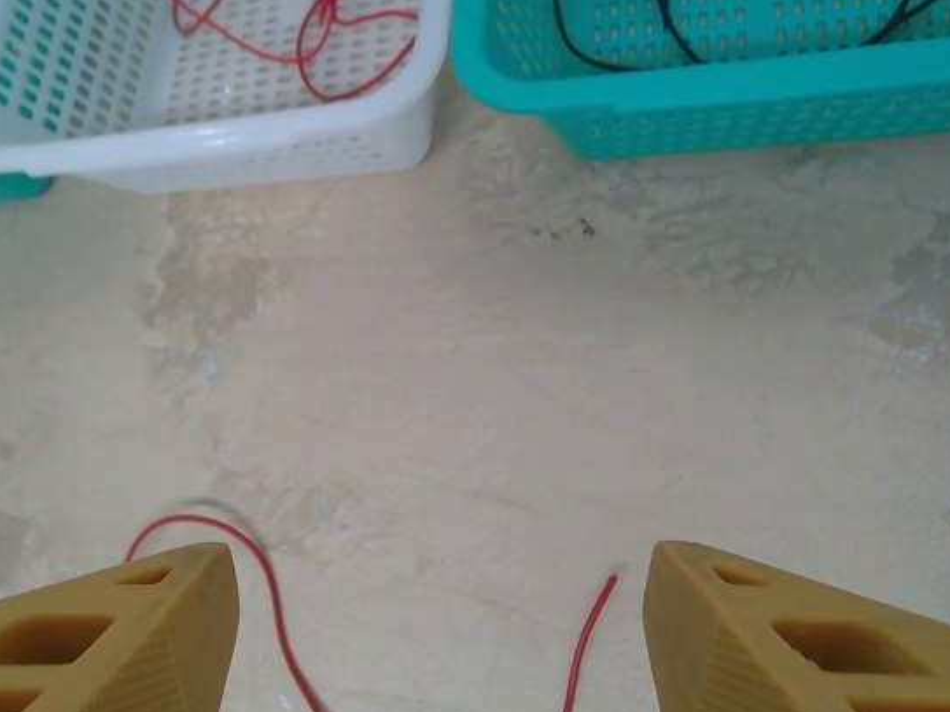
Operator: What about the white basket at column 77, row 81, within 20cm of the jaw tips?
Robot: No.
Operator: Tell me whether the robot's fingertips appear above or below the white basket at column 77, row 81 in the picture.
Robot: Below.
